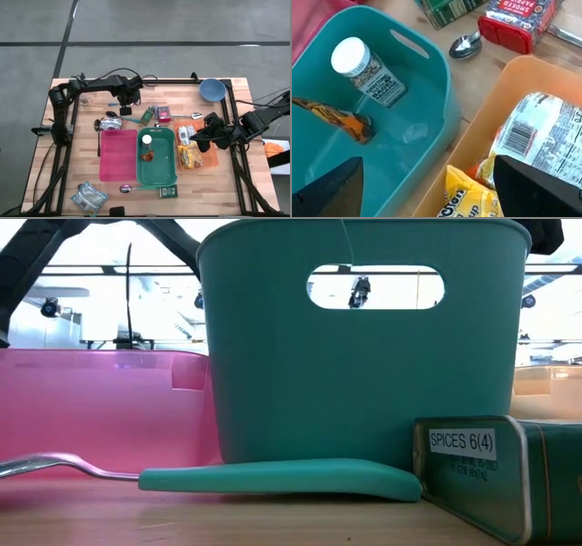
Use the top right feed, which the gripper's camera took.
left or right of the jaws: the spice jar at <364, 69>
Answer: left
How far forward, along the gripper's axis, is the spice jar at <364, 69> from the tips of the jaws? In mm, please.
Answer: 214
